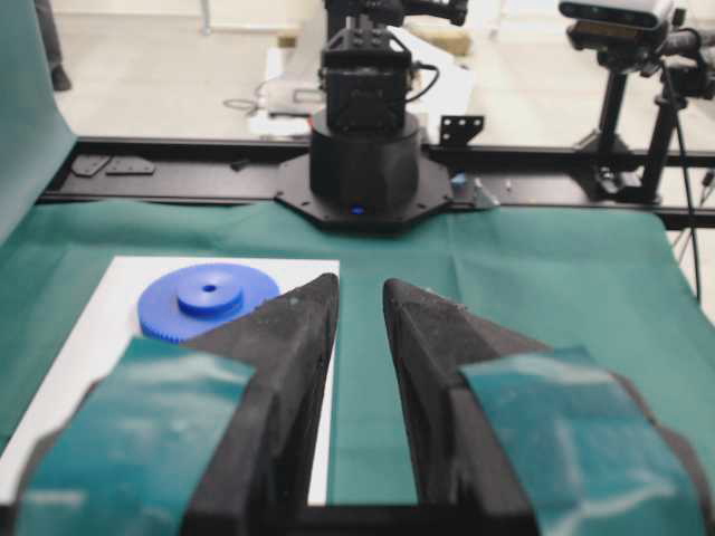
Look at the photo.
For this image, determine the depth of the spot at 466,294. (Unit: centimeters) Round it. 57 cm
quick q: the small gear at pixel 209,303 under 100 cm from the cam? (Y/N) Y
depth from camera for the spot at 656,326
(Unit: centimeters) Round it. 54 cm
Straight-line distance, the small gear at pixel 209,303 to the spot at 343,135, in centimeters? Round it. 24 cm
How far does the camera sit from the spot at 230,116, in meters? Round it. 3.03 m
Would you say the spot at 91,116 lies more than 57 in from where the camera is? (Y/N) Y
